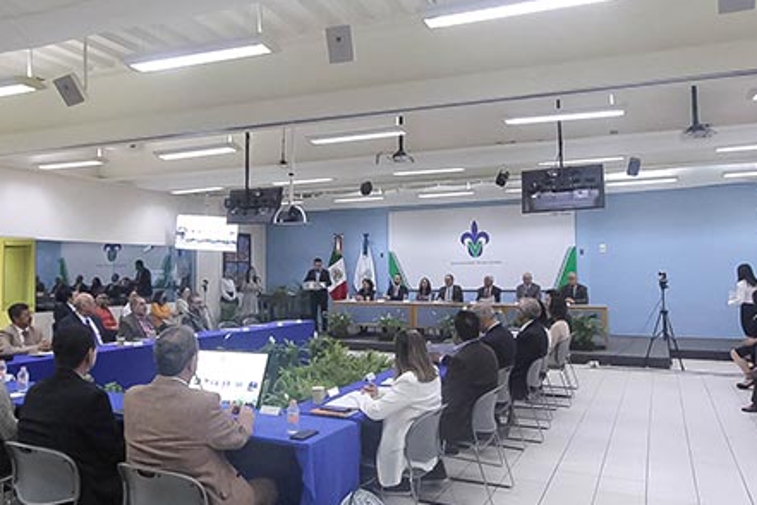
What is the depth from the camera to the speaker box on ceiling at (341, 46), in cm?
422.7
